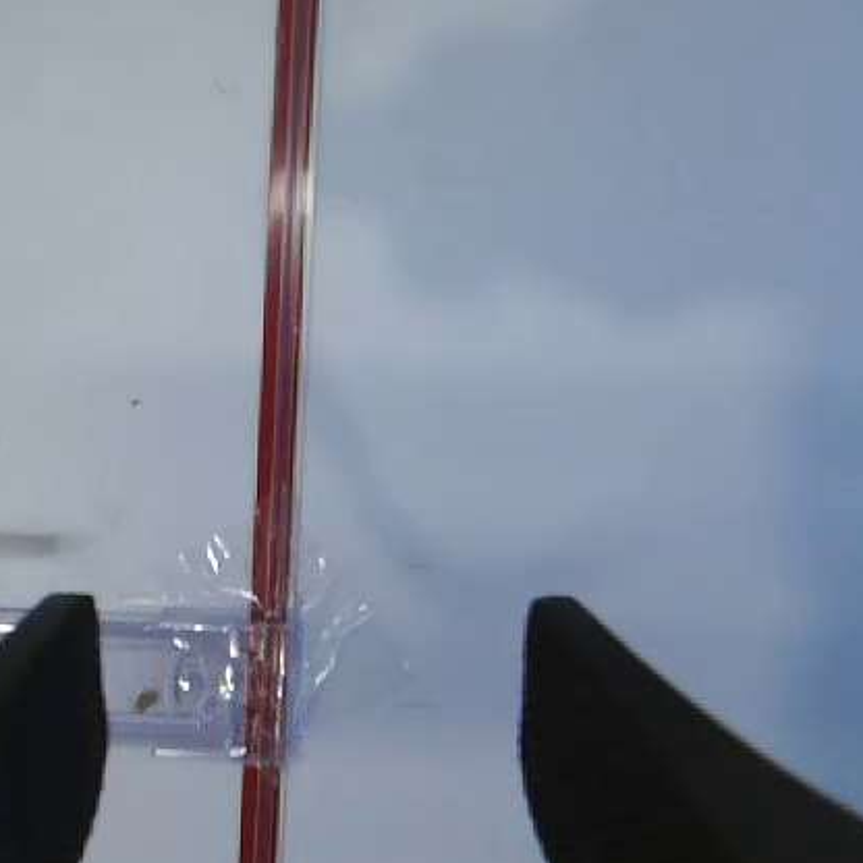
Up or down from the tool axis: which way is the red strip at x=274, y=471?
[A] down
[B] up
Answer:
A
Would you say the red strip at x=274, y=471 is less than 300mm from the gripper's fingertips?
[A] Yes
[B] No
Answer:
A
